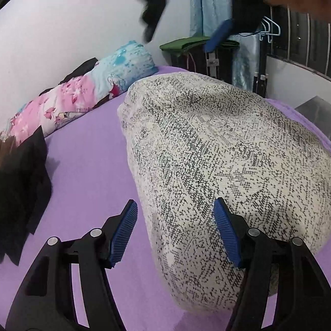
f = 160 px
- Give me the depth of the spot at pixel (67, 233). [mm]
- Around 233 mm.
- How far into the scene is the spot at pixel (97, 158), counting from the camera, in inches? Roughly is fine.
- 15 in or so.
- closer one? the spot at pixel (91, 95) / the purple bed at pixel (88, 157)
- Should be the purple bed at pixel (88, 157).
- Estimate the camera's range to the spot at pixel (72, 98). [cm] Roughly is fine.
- The spot at pixel (72, 98) sits about 64 cm away.
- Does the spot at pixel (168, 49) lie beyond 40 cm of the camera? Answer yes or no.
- Yes.
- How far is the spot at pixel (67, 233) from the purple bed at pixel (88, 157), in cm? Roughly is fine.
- It's about 22 cm.
